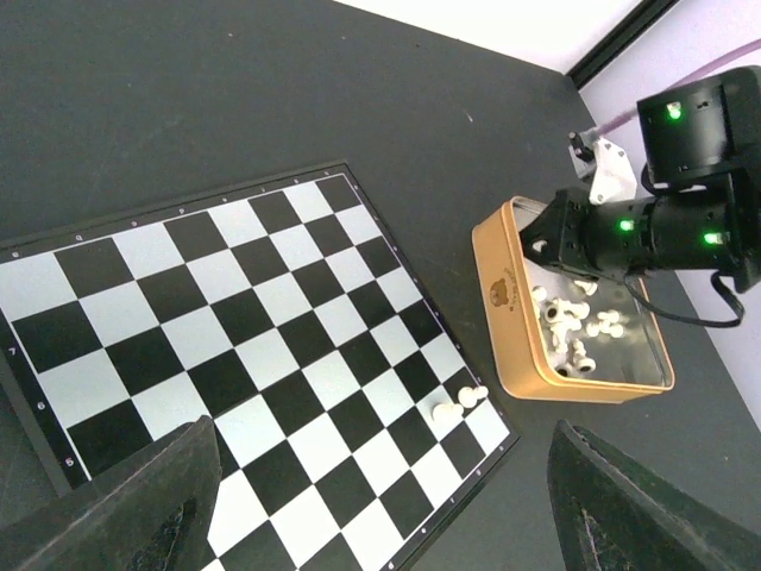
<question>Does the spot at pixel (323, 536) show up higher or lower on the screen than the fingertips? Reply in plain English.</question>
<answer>The spot at pixel (323, 536) is lower in the photo.</answer>
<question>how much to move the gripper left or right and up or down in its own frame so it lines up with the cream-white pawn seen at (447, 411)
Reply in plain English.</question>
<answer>To line the gripper up with the cream-white pawn seen at (447, 411) in its own frame, it should move 4.4 centimeters right and 15.7 centimeters down.</answer>
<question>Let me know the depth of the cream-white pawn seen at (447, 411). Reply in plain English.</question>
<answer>Roughly 34.3 centimeters.</answer>
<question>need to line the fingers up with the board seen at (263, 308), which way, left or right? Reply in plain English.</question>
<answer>Left, as far as I can tell.</answer>
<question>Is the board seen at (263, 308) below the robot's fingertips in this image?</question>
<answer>No.</answer>
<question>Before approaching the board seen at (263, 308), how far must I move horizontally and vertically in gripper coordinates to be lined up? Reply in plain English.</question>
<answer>In the gripper frame, pointing the fingers straight at the board seen at (263, 308) calls for a shift of 8.3 centimeters left and 7.4 centimeters down.</answer>
